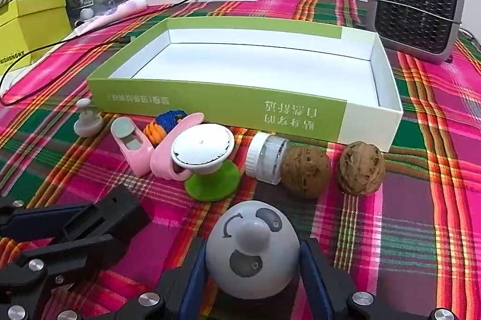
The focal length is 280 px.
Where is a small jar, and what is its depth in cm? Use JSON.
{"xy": [267, 150], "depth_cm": 14.9}
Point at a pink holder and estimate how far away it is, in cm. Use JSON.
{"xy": [163, 166], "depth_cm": 15.3}
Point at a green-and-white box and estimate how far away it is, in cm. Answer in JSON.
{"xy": [311, 80], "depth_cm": 23.6}
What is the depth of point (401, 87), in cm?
23.8
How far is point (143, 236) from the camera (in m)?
0.143
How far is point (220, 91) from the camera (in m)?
0.175
